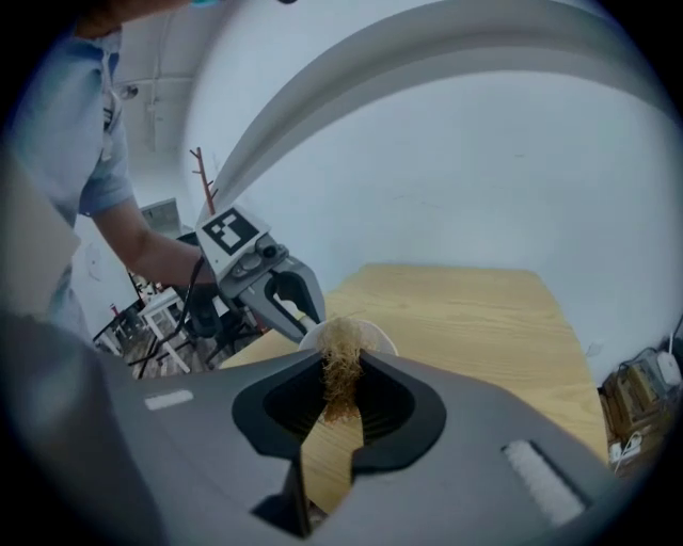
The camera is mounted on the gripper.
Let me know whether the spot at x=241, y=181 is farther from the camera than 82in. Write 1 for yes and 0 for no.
0

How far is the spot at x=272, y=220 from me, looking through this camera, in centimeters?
93.3cm.

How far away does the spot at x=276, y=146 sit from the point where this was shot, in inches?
26.1in.

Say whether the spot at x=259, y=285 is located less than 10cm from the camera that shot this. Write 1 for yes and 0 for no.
0

